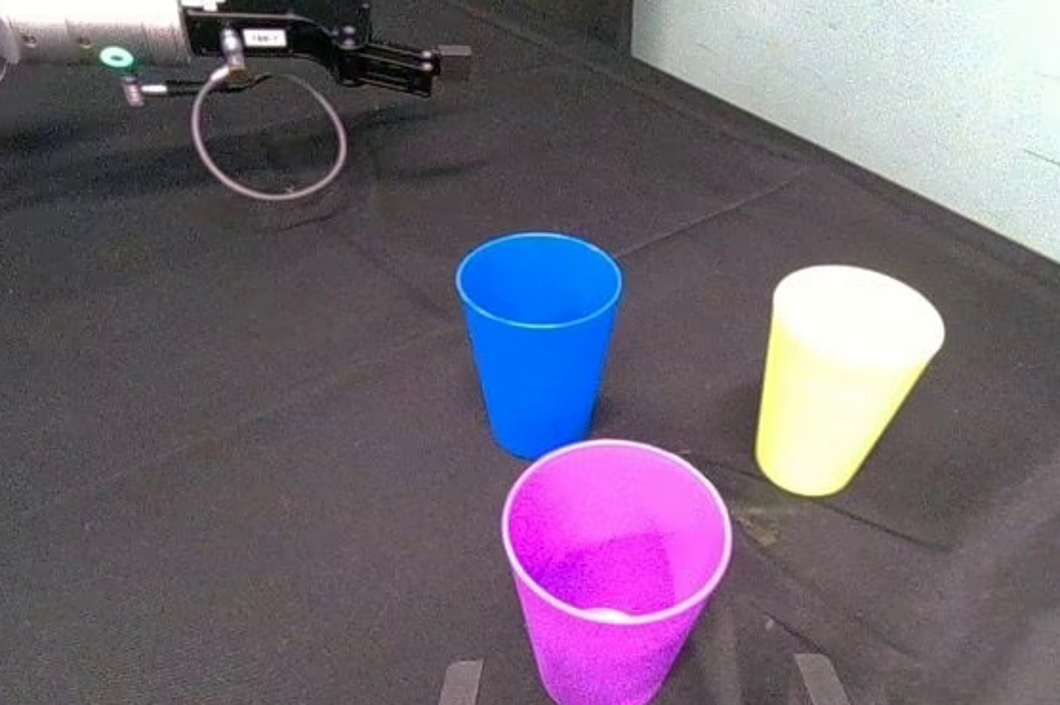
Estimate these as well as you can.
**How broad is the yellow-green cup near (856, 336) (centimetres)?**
5.4 centimetres

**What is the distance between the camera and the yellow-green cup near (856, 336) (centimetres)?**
31.2 centimetres

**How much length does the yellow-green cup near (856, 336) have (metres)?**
0.093 metres

